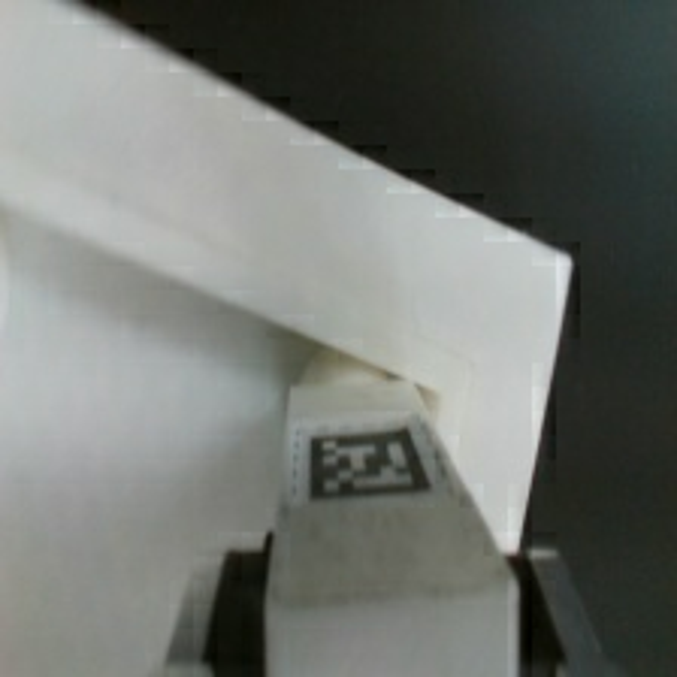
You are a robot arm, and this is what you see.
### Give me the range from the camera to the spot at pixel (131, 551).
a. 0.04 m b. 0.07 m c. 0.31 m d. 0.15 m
d. 0.15 m

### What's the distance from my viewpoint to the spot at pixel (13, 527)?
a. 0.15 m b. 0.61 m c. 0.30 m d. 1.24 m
a. 0.15 m

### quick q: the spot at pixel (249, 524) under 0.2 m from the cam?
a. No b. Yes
b. Yes

